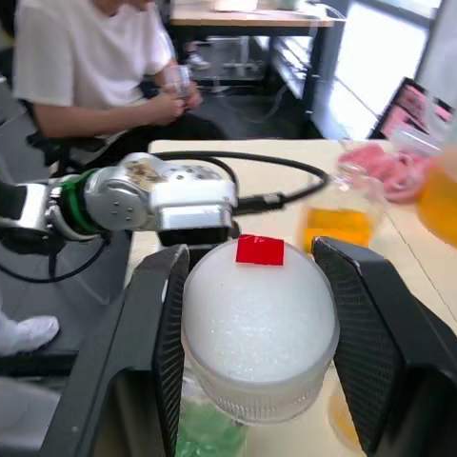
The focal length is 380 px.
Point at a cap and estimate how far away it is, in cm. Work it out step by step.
Position in the image: (259, 329)
Opposite edges: (260, 236), (260, 424)
Size in pixels = 424 - 236 = 188 px
Actual size: about 4.4 cm
Distance = focal length * actual size / size in pixels = 380 * 4.4 / 188 = 8.9 cm
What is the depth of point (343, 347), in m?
0.08
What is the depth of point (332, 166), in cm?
69.6
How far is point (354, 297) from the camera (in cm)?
7.8
